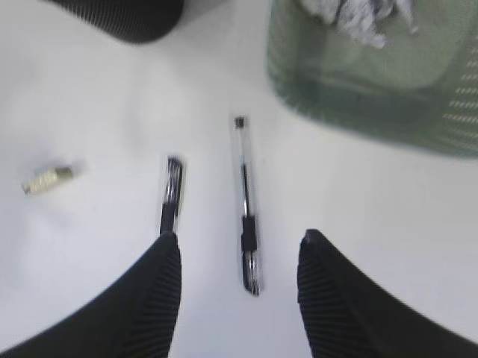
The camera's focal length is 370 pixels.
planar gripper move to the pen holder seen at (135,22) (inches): 2.7 left; 2.2 up
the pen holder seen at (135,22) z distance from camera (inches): 10.4
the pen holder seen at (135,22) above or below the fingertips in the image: above
